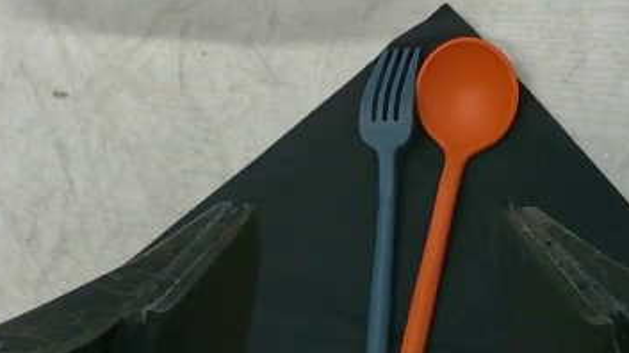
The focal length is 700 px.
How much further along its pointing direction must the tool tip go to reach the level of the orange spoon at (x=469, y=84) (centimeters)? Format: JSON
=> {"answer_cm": 10.8}
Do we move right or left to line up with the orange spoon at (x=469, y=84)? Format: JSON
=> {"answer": "right"}
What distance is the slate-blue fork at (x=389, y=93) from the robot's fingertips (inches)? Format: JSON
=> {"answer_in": 5.6}
